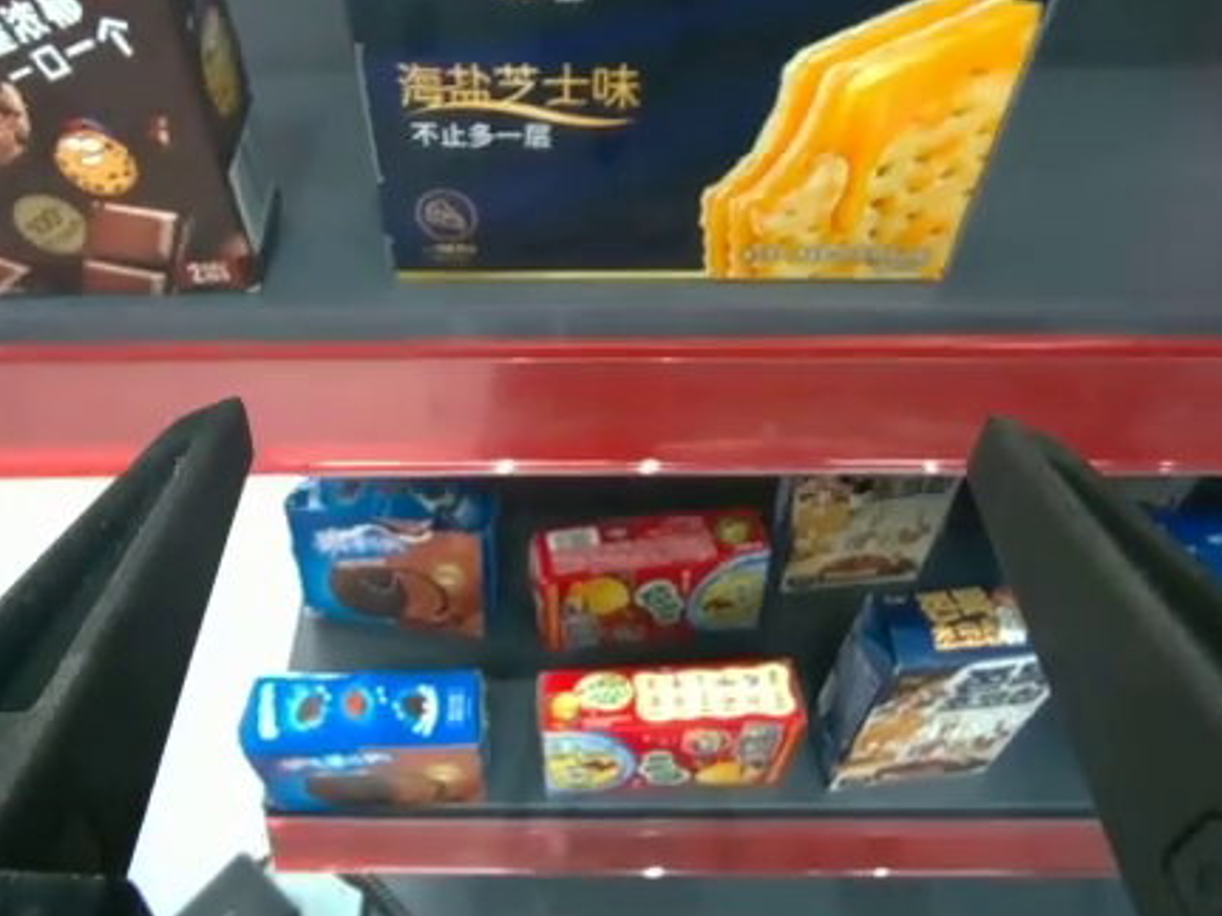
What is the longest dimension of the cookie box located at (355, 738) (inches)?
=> approx. 5.1 inches
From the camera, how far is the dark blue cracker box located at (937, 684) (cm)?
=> approx. 46.1 centimeters
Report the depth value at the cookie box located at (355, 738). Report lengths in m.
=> approx. 0.494 meters
